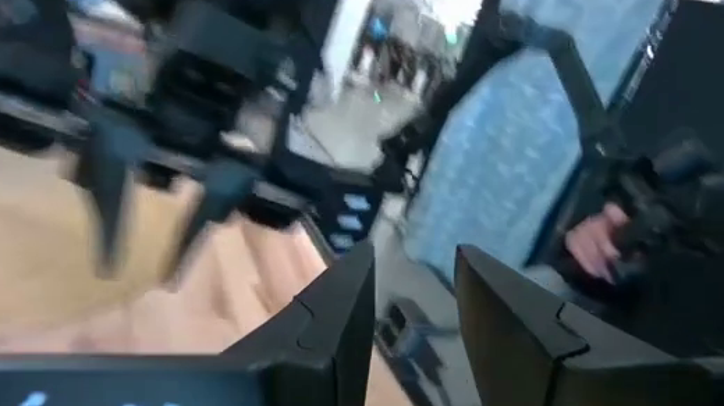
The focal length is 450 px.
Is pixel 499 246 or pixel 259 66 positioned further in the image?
pixel 499 246

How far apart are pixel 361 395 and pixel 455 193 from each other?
2.917 meters

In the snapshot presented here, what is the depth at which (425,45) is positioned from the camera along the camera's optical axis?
4.388m

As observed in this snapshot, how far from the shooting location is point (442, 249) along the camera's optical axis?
3078 millimetres

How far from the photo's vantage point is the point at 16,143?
0.239 metres

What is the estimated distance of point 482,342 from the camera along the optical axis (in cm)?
8.6

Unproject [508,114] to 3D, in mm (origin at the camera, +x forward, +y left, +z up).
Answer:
(2565, -853, 512)

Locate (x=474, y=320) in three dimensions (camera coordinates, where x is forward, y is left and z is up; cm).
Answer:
(9.0, -2.3, -2.4)

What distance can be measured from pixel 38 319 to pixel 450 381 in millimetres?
374

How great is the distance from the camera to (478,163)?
2774 mm

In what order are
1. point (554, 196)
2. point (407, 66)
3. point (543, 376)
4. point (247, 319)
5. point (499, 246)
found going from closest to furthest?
point (543, 376) < point (247, 319) < point (554, 196) < point (499, 246) < point (407, 66)

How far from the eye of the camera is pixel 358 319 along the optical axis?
0.073 m

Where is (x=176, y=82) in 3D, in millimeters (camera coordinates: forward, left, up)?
(243, 99, 65)

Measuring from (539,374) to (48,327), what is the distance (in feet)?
1.385

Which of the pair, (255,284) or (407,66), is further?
(407,66)

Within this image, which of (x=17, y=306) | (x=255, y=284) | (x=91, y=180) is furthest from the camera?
(x=255, y=284)

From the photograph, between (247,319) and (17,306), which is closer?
(17,306)

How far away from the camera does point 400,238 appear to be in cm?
330.5

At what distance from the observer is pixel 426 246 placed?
3141 mm

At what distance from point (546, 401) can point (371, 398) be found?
40.1cm

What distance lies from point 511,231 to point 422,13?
256.4cm

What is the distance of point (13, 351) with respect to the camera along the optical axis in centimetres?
34.7

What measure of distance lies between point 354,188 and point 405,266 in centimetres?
231.4
